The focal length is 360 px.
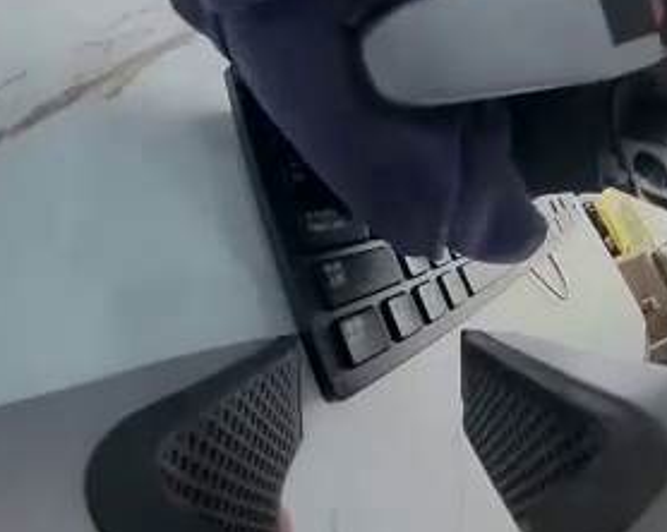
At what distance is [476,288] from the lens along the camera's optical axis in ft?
0.576

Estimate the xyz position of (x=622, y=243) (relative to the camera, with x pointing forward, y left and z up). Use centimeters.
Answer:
(187.0, -177.4, 4.0)

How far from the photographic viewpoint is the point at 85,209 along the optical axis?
0.098m

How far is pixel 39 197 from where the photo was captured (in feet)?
0.296

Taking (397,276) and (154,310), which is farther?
(397,276)

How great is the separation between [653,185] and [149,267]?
19.1 centimetres

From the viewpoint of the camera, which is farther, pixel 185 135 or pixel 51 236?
pixel 185 135

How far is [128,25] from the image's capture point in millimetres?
125

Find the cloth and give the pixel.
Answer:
[325, 41]

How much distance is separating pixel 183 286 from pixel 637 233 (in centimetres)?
291.0

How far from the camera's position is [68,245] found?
0.307ft

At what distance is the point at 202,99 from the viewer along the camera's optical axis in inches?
5.48

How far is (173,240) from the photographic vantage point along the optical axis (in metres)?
0.113

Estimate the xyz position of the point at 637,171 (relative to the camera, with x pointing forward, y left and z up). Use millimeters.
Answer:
(117, -126, 32)

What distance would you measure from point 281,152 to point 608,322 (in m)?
0.404

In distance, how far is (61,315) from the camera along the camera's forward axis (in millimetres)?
88

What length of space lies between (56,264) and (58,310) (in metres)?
0.012

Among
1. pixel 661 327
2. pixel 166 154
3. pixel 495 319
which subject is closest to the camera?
pixel 166 154
